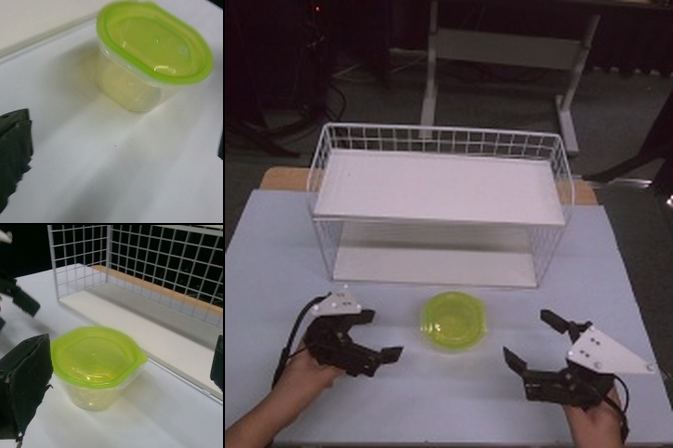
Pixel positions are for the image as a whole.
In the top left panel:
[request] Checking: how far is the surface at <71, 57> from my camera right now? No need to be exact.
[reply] 0.22 m
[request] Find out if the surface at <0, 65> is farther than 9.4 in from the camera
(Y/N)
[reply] N
